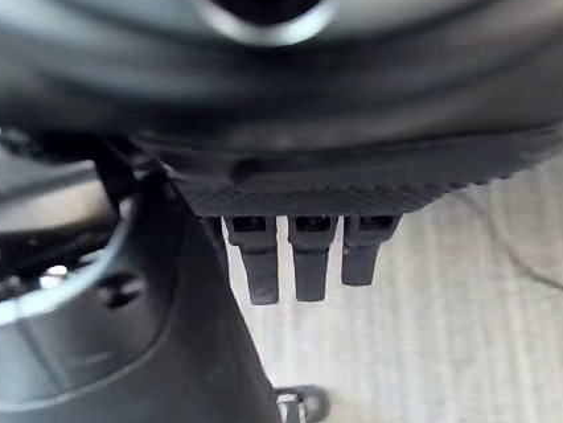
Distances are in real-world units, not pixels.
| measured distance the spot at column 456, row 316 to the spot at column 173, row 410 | 648 mm |
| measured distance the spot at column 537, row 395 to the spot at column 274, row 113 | 698 mm |
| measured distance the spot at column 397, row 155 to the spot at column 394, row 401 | 630 mm |
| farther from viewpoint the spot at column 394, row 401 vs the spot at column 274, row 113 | The spot at column 394, row 401 |
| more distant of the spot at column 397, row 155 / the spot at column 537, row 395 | The spot at column 537, row 395 |
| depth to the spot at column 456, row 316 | 620 mm |
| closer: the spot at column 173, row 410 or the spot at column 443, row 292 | The spot at column 173, row 410 |
